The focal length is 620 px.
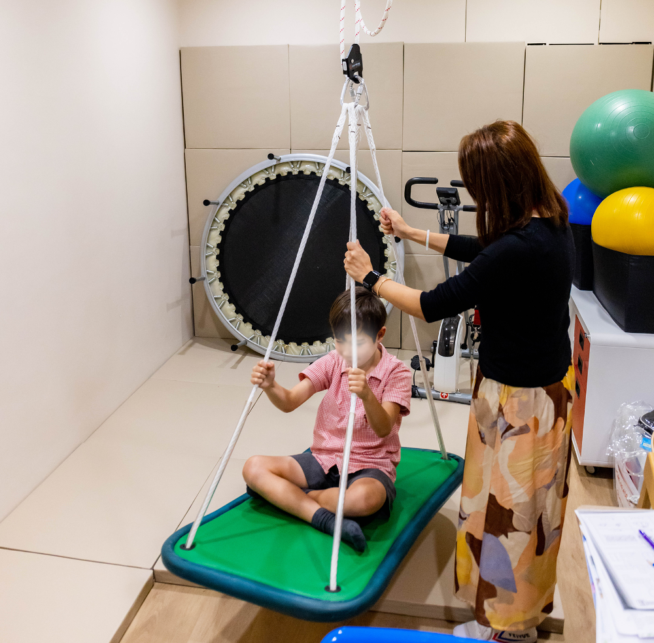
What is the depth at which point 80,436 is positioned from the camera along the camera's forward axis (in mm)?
2818

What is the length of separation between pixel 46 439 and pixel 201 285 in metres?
1.73

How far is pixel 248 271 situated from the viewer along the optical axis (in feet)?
12.4

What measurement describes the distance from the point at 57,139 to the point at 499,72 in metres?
2.34

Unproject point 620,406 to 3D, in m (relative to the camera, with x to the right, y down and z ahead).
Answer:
(1.16, 0.34, 2.45)

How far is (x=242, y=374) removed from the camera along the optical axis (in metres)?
3.61

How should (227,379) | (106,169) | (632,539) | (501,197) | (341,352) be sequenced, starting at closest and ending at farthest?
1. (632,539)
2. (501,197)
3. (341,352)
4. (106,169)
5. (227,379)

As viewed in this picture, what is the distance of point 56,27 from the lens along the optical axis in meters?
2.54

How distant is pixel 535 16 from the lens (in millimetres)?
3418

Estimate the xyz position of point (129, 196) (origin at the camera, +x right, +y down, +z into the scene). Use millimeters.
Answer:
(-1023, -646, 3209)

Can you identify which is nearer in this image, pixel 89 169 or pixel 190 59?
pixel 89 169

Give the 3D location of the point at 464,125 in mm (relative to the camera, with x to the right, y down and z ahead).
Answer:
(790, -1126, 3561)

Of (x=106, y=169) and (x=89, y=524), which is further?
(x=106, y=169)

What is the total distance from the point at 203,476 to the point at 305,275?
1.51 meters

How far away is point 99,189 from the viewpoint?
2902 millimetres

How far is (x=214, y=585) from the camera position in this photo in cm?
160

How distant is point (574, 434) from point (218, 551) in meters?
1.71

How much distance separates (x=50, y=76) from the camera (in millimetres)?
2504

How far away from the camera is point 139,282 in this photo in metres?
3.37

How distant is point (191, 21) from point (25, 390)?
2493 millimetres

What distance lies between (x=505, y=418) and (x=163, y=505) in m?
1.42

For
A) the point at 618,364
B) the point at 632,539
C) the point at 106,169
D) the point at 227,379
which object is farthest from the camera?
the point at 227,379

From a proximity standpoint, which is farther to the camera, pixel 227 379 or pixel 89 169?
pixel 227 379
